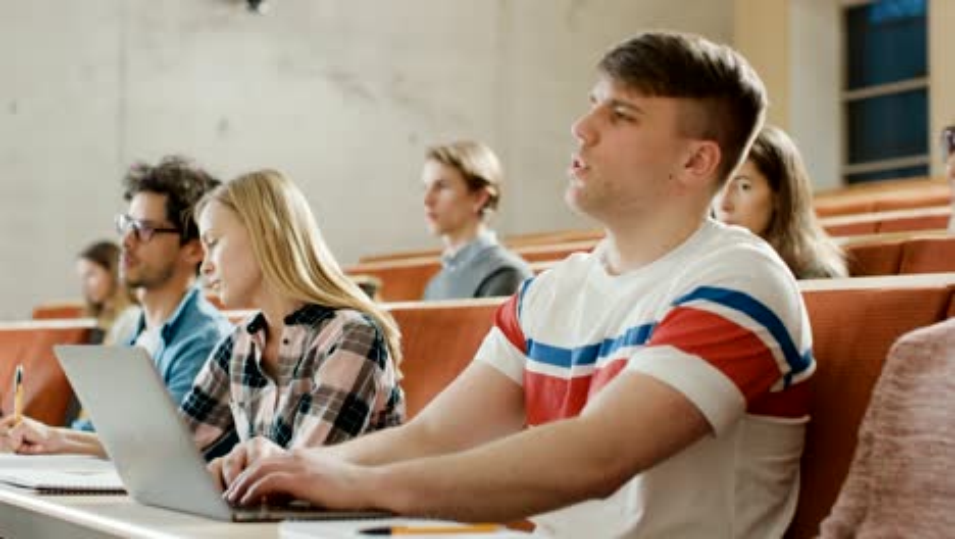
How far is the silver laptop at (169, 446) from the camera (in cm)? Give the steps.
Edge pixels: (55, 347), (386, 516)
Physical size ≈ 31.4 cm
Size in the image = √((386 − 55)² + (516 − 347)²) = 372 px
Focal length ≈ 1560 px
Distance from the camera = focal length × physical size ÷ size in the image = 1560 × 31.4 ÷ 372 = 131.7 cm
